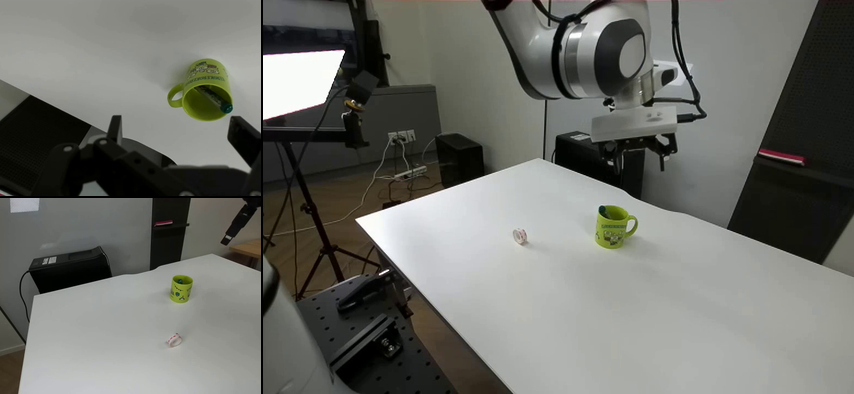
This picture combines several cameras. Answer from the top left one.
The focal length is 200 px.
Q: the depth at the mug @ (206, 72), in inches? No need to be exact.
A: Close to 14 inches.
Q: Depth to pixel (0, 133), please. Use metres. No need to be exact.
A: 0.85 metres from the camera.
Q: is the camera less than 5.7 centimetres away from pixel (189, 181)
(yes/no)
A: No
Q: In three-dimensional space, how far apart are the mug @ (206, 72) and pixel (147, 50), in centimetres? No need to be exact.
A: Somewhere around 13 centimetres.
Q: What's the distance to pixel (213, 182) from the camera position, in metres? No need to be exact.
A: Roughly 0.09 metres.
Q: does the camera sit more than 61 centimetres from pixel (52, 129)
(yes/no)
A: Yes
